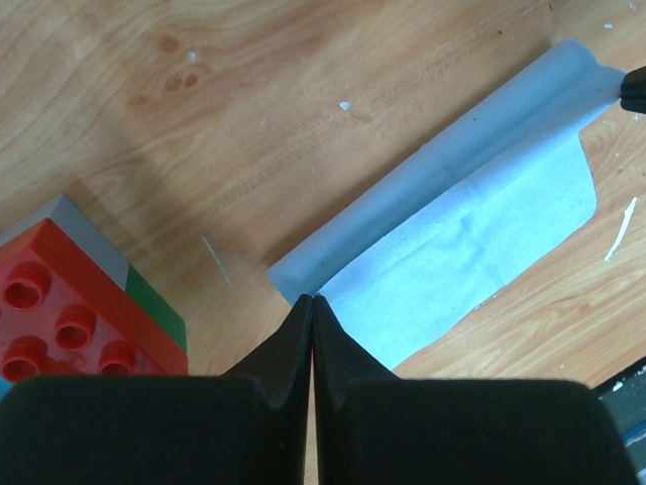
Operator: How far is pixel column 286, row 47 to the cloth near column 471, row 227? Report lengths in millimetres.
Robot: approximately 106mm
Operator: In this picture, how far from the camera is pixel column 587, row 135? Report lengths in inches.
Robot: approximately 7.3in
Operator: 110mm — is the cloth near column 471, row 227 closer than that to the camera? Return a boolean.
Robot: false
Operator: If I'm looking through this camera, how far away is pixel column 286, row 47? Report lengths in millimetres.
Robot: approximately 135mm
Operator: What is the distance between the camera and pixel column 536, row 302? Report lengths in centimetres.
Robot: approximately 22.2cm
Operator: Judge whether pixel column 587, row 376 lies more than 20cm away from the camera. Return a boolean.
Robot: true
